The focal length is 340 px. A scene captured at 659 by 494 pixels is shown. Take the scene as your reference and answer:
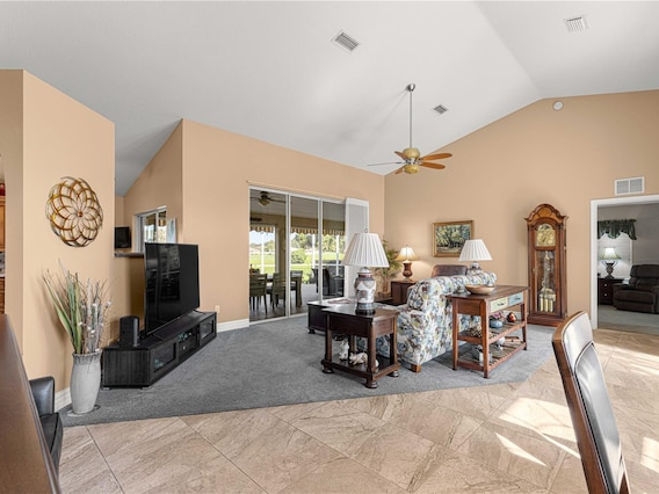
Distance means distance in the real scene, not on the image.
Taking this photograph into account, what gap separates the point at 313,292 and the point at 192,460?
443cm

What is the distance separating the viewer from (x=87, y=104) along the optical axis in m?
4.08

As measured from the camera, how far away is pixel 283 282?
19.4 feet

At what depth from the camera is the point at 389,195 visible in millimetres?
7579

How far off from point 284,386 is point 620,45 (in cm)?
525

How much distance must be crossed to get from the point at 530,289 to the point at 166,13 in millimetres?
5889

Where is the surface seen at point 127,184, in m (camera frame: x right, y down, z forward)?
(-3.91, -1.20, 6.78)

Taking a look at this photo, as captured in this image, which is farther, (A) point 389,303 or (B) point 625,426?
(A) point 389,303

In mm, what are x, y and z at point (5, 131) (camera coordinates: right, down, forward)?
(-2281, -813, 2497)

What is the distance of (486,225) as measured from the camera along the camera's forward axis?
608 centimetres

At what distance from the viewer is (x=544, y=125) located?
18.1 feet

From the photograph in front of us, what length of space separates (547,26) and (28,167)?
5083 millimetres

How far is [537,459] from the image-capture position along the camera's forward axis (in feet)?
6.34

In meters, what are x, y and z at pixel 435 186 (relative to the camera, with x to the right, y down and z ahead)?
(2.13, -1.22, 6.78)

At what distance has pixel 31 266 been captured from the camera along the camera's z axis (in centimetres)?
254

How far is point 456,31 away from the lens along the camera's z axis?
395 cm

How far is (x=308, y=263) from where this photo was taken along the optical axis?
6267 millimetres

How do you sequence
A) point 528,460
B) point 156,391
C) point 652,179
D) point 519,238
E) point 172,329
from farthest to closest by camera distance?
point 519,238, point 652,179, point 172,329, point 156,391, point 528,460

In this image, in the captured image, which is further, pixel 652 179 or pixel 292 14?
pixel 652 179

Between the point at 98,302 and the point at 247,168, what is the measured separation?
3.16 m

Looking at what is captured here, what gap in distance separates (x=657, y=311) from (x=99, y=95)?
934cm

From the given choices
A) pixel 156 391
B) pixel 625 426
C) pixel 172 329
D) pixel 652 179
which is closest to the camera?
pixel 625 426

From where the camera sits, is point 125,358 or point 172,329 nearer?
point 125,358
